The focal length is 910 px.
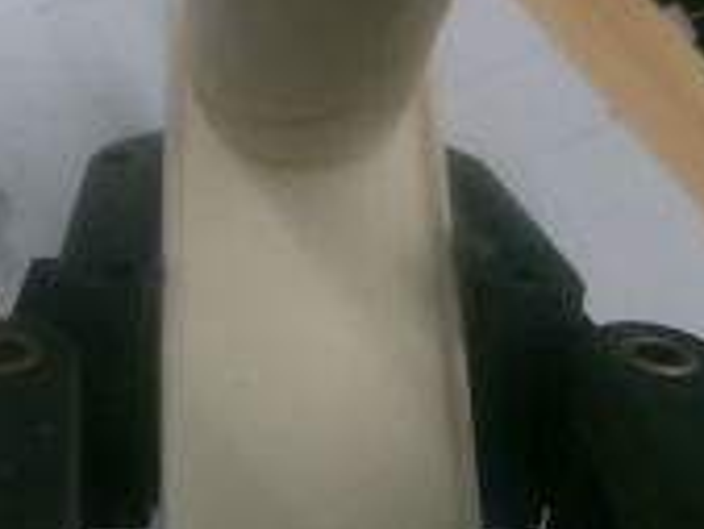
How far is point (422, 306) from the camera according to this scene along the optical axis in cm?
8.8

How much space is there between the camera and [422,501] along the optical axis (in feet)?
0.263

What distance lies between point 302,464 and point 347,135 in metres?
0.034

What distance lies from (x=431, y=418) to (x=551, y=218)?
178mm

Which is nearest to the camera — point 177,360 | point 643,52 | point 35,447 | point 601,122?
point 35,447

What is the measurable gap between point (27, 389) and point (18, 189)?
127 mm

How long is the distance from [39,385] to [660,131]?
281 mm

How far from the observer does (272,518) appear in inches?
3.07

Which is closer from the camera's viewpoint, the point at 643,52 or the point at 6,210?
the point at 6,210

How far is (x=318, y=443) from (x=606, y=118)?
0.745ft

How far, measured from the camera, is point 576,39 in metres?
0.319

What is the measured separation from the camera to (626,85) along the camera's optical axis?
1.049 feet

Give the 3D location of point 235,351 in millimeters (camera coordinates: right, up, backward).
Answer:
(-11, -8, -84)

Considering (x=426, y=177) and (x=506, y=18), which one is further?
(x=506, y=18)

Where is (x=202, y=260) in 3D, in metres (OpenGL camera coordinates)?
(-0.015, 0.000, -0.088)

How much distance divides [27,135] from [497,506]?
141 mm

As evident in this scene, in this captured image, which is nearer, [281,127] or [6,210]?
[281,127]

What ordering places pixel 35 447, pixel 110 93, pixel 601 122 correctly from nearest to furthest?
pixel 35 447, pixel 110 93, pixel 601 122

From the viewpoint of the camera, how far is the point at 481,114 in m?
0.260

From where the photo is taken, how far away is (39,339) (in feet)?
0.236

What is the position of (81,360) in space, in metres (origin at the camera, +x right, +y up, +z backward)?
(-0.024, -0.008, -0.078)

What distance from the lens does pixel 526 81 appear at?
0.277m

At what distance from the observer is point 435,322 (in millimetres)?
88
